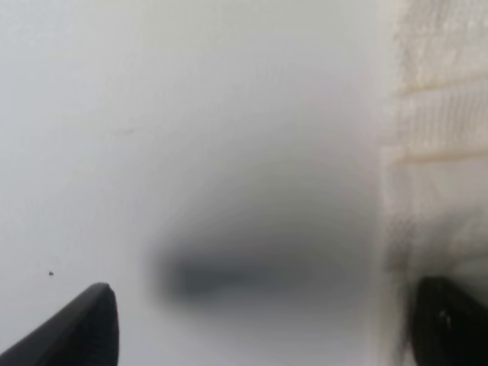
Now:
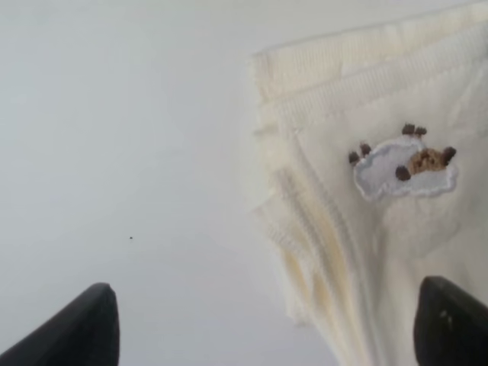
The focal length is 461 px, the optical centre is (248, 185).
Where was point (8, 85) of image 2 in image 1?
out of view
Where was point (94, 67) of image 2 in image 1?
out of view
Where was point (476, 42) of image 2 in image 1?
out of view
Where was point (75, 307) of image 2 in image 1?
on the gripper
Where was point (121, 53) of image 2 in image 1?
out of view
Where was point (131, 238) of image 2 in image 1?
[50, 277]
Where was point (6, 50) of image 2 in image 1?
out of view
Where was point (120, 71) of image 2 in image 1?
out of view
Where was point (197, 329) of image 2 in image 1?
out of view
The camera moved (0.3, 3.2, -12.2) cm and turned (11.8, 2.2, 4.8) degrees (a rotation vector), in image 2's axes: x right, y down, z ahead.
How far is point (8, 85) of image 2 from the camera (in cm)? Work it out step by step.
In image 1: out of view, so can't triangulate
Estimated depth ≈ 23.7 cm
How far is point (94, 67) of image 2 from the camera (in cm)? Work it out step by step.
In image 1: out of view, so can't triangulate
Estimated depth ≈ 23.1 cm
